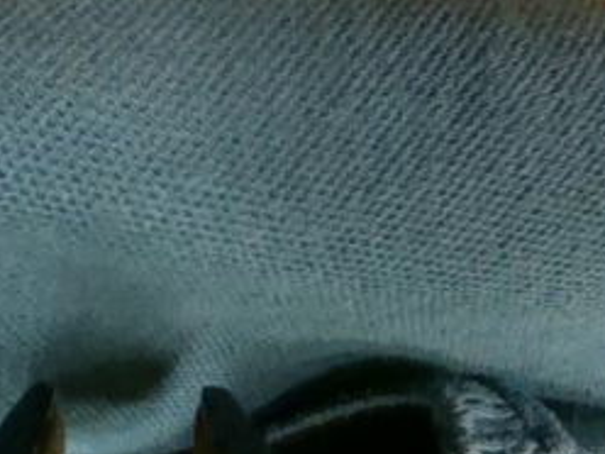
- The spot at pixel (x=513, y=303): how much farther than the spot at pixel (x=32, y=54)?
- 1.1 inches
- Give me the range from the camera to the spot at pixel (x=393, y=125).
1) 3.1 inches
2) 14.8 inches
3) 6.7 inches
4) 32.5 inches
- 1
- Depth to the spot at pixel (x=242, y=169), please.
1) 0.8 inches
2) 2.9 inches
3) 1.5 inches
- 2
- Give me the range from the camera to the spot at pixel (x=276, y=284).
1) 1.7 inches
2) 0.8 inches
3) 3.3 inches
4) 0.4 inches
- 3
